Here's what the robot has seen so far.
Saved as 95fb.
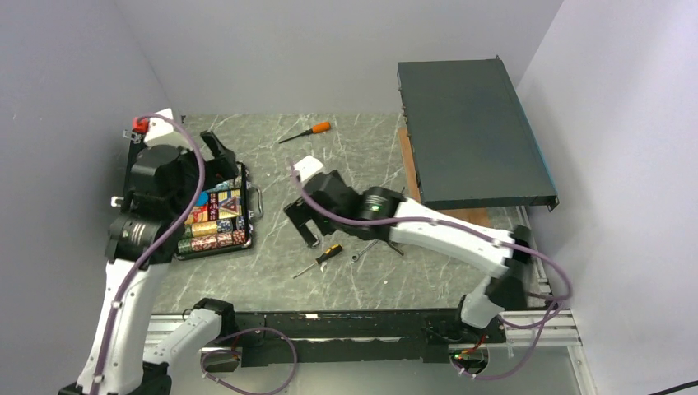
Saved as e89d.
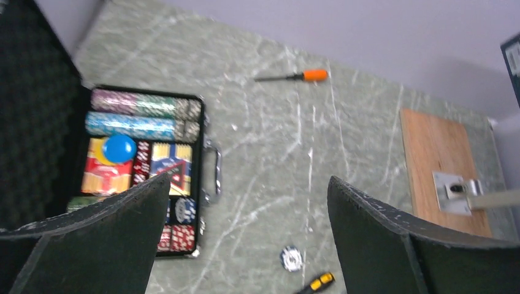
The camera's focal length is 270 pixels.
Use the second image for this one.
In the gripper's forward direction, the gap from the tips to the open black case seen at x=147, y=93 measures 30.2 centimetres.
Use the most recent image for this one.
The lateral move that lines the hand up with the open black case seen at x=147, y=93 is 20.3 centimetres to the left.
